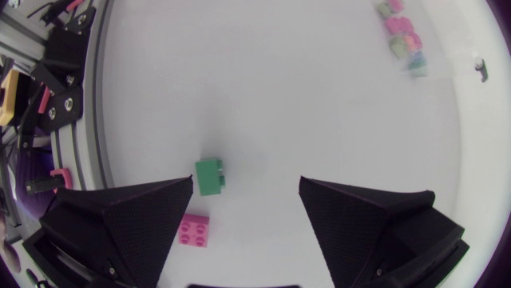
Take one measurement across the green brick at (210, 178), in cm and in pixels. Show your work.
Actual size: about 3.5 cm
Endpoints: (208, 157), (213, 195)
Size in pixels = sqrt((213 - 208)^2 + (195 - 157)^2) = 38 px
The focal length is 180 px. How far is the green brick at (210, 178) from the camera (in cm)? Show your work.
Depth = focal length * actual size / size in pixels = 180 * 3.5 / 38 = 16.6 cm
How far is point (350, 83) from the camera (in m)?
0.212
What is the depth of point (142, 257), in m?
0.049
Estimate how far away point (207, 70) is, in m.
0.189
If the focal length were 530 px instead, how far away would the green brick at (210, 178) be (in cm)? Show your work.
Depth = focal length * actual size / size in pixels = 530 * 3.5 / 38 = 48.8 cm
